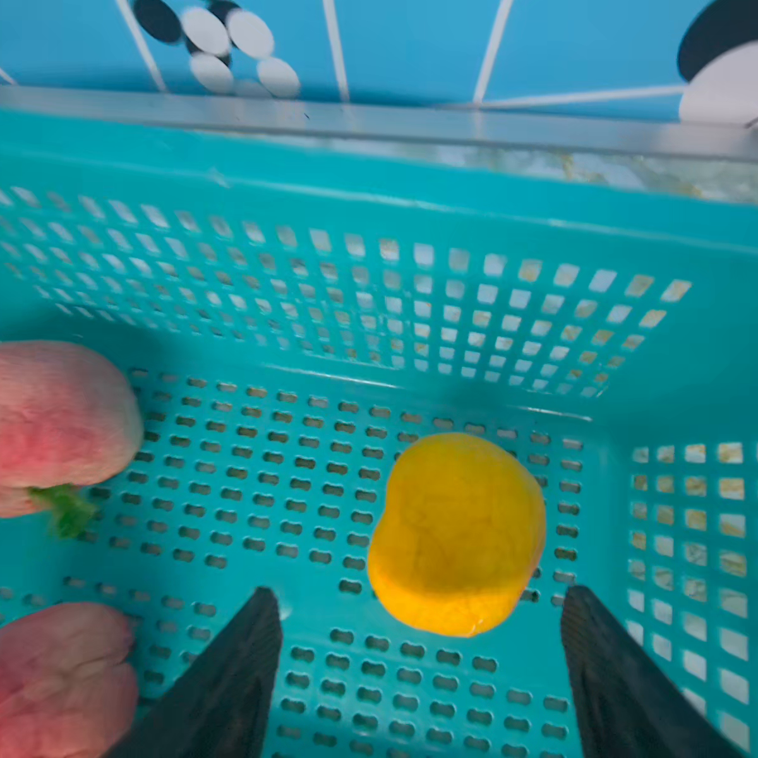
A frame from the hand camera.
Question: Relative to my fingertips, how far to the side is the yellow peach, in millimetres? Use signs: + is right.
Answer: 14

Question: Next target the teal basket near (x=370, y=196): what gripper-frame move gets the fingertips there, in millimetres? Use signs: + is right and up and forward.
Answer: [-11, 76, 58]

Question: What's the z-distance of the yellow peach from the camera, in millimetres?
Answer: 134

